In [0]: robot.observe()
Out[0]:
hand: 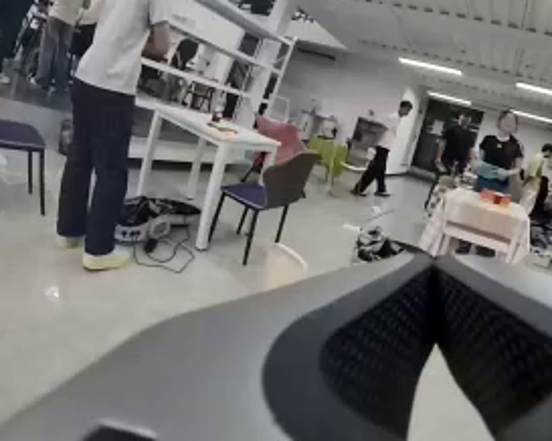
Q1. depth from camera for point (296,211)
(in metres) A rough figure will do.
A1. 3.3

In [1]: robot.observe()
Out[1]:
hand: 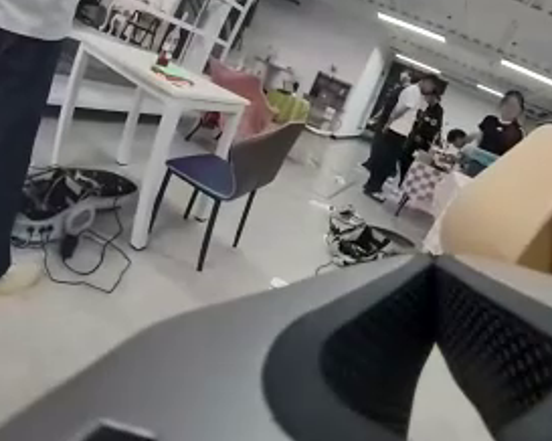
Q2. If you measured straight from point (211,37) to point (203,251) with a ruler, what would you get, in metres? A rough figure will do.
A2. 2.5

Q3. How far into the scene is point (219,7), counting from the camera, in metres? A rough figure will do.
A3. 3.1

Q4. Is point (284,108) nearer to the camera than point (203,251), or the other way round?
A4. point (203,251)

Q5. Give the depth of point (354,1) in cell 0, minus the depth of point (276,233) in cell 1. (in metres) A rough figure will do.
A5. 1.3

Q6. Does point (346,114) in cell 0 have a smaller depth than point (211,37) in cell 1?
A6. no

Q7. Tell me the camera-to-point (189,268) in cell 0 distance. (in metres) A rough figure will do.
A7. 2.0

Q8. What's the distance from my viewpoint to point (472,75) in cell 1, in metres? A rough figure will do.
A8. 3.5

